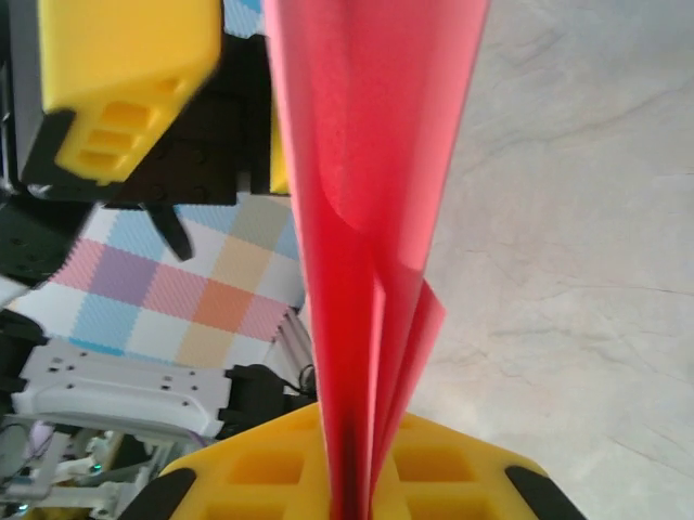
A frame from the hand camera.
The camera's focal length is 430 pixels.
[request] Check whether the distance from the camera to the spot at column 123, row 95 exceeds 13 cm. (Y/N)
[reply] N
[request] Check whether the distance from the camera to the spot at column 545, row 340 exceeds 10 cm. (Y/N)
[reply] Y
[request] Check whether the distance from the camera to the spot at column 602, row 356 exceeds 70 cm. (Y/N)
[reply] N
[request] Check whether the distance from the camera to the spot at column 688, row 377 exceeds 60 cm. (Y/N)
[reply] N
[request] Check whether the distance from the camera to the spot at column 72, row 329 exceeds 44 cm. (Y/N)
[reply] Y
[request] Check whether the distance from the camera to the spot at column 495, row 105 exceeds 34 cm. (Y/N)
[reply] Y
